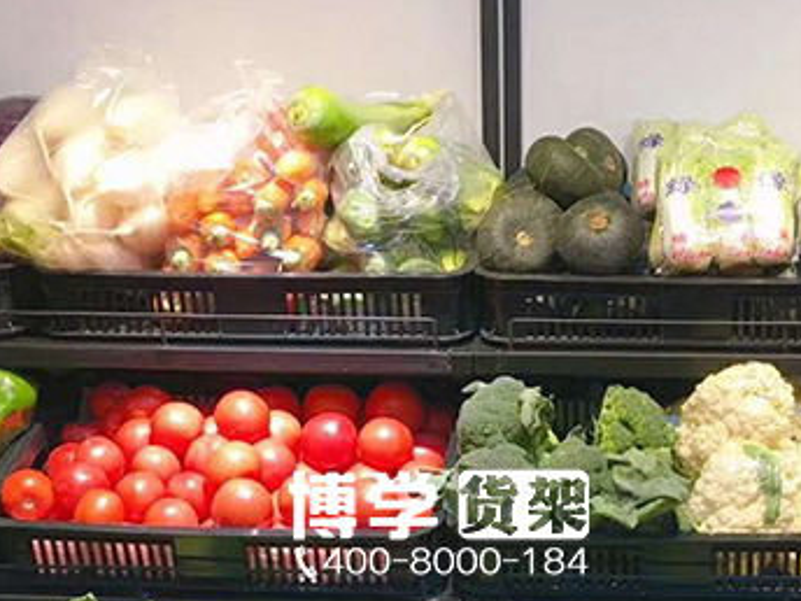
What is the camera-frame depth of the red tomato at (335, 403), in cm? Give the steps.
Edges: (302, 404), (361, 404)
Real size parallel to the image plane ~ 10.9 cm
Apparent size = 361 - 302 = 59 px
Focal length ~ 2160 px
Distance = focal length * real size / apparent size = 2160 * 10.9 / 59 = 399.1 cm
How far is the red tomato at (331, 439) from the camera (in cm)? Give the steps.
Edges: (328, 412), (328, 472)
Real size parallel to the image plane ~ 10.8 cm
Apparent size = 472 - 412 = 60 px
Distance = focal length * real size / apparent size = 2160 * 10.8 / 60 = 388.8 cm
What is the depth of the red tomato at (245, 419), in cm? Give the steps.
Edges: (212, 415), (270, 415)
Real size parallel to the image plane ~ 10.4 cm
Apparent size = 270 - 212 = 58 px
Distance = focal length * real size / apparent size = 2160 * 10.4 / 58 = 387.3 cm
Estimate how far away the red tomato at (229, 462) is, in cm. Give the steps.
Edges: (200, 464), (260, 464)
Real size parallel to the image plane ~ 10.5 cm
Apparent size = 260 - 200 = 60 px
Distance = focal length * real size / apparent size = 2160 * 10.5 / 60 = 378.0 cm
